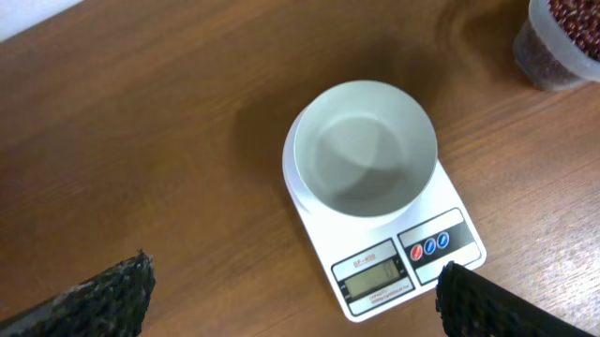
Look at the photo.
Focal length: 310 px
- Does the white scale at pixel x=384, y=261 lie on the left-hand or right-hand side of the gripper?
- Right.
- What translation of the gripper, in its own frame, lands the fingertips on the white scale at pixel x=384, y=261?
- Right 3.3 inches; down 5.7 inches; forward 6.3 inches.
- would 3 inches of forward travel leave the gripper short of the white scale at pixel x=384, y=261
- Yes.
